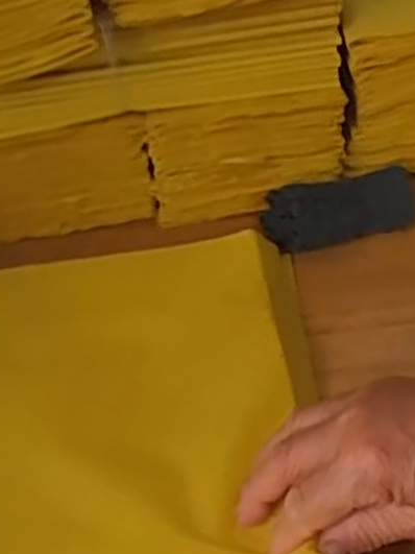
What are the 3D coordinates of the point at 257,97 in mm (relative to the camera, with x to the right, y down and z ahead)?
(35, -126, 551)

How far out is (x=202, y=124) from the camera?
1.801 ft

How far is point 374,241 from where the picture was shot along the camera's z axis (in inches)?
21.65

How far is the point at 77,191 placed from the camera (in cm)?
58.7

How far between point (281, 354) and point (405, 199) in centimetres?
18.0

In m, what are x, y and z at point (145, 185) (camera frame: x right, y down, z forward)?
(-0.045, -0.068, 0.586)

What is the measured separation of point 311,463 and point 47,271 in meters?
0.25

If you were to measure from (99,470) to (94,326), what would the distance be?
10.9cm

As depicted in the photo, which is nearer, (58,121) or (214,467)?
(214,467)

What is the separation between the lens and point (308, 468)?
0.36 metres

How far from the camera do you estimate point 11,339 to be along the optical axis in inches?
19.41

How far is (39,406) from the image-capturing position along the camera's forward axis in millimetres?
457

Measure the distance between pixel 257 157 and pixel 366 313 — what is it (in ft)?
0.49

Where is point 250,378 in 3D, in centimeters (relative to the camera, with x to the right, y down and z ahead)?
(2.6, 5.9, 45.4)

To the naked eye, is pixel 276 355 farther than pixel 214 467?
Yes

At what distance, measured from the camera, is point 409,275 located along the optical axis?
0.53 m

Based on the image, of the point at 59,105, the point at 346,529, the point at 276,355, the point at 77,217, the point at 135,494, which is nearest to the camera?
the point at 346,529

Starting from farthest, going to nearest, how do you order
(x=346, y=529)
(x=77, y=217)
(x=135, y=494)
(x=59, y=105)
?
(x=77, y=217) > (x=59, y=105) > (x=135, y=494) > (x=346, y=529)

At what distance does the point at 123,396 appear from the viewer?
18.01 inches

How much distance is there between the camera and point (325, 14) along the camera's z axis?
0.52m

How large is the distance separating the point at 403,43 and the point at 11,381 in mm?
333

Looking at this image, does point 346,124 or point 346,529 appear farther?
point 346,124
